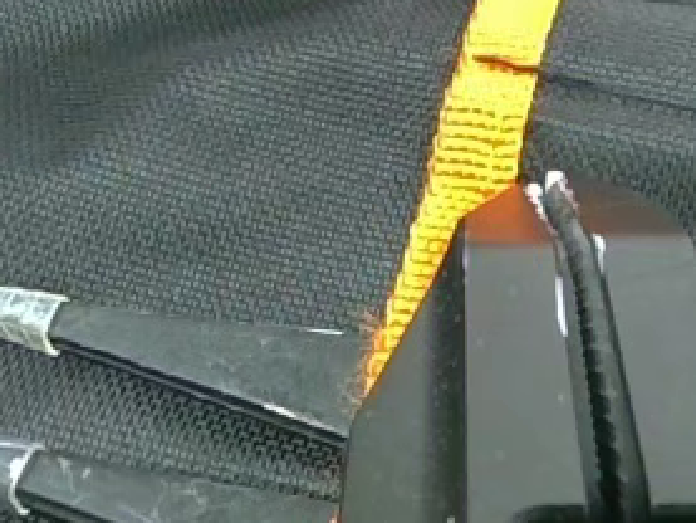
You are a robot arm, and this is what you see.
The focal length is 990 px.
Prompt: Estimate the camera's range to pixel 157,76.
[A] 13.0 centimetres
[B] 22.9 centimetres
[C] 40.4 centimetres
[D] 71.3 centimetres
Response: [A] 13.0 centimetres

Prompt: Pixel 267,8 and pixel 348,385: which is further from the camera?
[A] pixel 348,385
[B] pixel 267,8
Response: [B] pixel 267,8

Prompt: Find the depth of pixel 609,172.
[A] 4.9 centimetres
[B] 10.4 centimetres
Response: [B] 10.4 centimetres

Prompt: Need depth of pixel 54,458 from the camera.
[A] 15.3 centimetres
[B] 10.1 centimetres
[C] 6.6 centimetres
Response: [B] 10.1 centimetres

